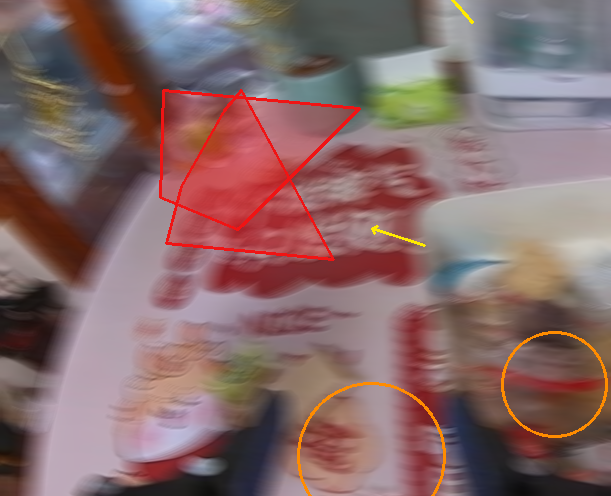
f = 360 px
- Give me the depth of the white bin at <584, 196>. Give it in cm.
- 26.3 centimeters
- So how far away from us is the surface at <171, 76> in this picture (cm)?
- 67.9 centimeters
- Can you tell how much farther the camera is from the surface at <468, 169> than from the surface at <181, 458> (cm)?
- 12.1 centimeters
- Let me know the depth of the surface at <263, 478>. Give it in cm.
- 8.2 centimeters
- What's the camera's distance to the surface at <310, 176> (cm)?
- 55.7 centimeters
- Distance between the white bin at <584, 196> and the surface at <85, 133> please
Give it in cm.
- 193.2 centimeters
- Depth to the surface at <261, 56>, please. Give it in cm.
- 63.7 centimeters
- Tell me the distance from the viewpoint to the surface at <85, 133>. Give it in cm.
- 147.9 centimeters
